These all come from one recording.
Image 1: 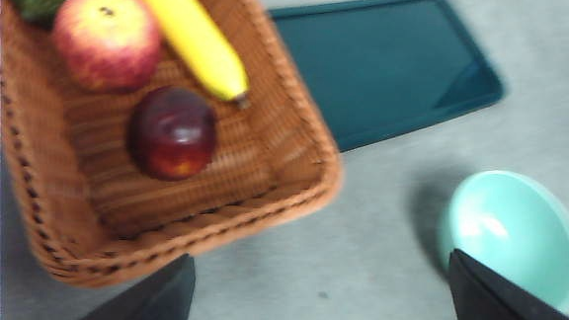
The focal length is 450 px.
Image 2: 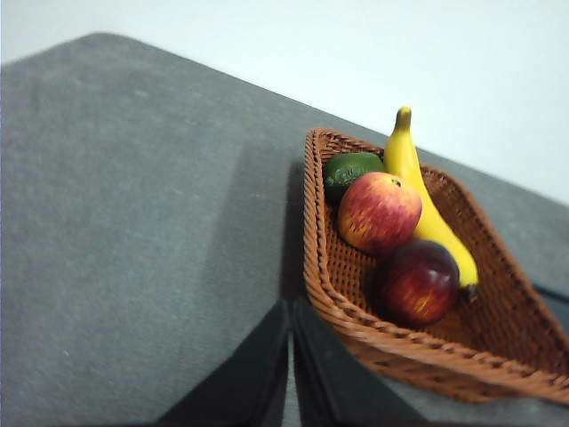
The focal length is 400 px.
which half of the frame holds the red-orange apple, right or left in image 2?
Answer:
right
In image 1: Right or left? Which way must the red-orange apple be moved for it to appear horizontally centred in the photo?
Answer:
right
